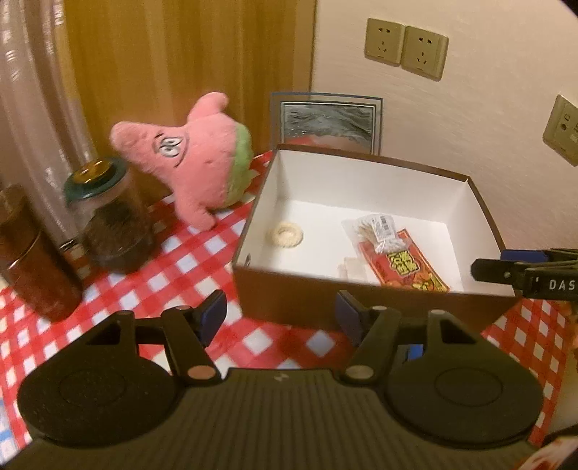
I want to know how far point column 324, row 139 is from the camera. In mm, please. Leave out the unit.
482
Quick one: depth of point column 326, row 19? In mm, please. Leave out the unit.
450
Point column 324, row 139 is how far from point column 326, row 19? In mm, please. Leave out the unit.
293
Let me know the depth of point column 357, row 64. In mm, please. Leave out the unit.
471
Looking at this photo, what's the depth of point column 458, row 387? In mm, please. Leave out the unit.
47
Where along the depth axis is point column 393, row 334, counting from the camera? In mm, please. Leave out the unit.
78
